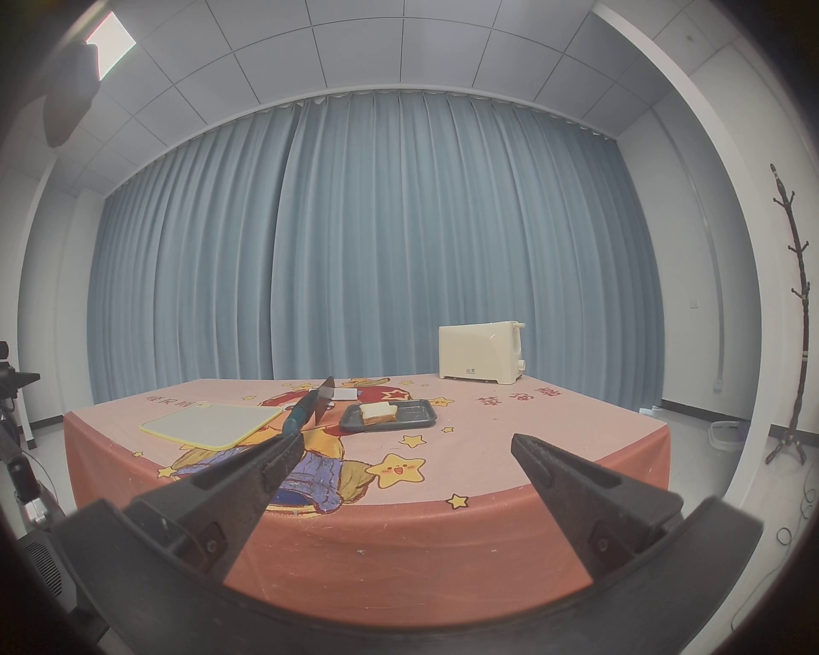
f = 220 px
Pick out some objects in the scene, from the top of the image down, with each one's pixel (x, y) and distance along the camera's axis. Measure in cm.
cream toaster: [492, 352], 55.3 cm
bread slice: [372, 413], 33.4 cm
black tray: [410, 414], 38.4 cm

